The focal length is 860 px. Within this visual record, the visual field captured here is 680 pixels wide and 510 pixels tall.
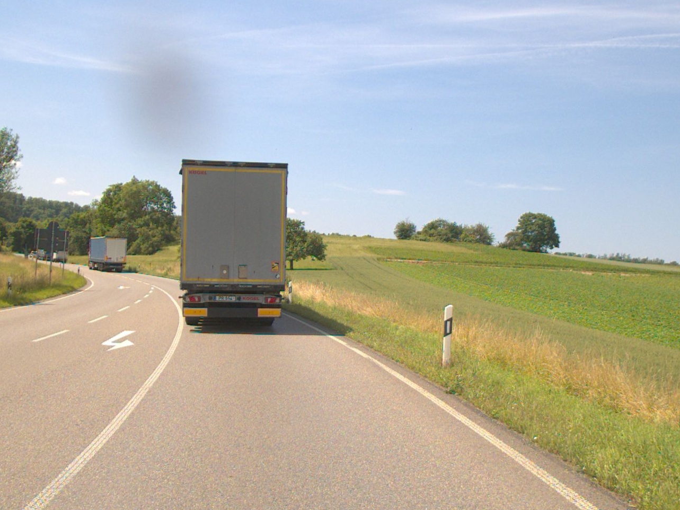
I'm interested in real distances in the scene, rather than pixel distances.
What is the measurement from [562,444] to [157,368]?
736cm

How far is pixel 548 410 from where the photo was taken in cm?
956

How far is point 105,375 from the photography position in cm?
1233

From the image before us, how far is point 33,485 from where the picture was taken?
604cm

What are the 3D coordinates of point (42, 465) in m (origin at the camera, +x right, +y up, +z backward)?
(-2.33, -1.57, -6.63)

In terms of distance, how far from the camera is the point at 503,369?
47.4 ft

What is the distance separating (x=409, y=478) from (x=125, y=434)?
299 centimetres

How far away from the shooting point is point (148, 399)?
10.2 m

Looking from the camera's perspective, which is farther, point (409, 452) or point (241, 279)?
point (241, 279)

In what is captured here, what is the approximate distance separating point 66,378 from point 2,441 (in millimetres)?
4301

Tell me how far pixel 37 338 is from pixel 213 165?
548 cm

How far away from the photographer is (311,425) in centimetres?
862

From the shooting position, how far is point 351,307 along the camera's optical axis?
29274 mm

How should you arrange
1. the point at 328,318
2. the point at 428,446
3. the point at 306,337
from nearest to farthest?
the point at 428,446 < the point at 306,337 < the point at 328,318

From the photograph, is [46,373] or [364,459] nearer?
[364,459]

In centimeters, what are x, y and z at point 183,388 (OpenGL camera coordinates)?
(-205, -166, -1112)

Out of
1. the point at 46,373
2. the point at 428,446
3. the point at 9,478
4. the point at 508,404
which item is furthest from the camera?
the point at 46,373

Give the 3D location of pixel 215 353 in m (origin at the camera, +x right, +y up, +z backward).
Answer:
(-2.29, -1.73, -15.69)

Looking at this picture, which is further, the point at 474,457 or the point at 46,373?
the point at 46,373

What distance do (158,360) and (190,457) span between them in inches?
295

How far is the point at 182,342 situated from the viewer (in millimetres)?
17879

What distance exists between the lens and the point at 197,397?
1037 cm

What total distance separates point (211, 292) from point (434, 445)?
619 inches
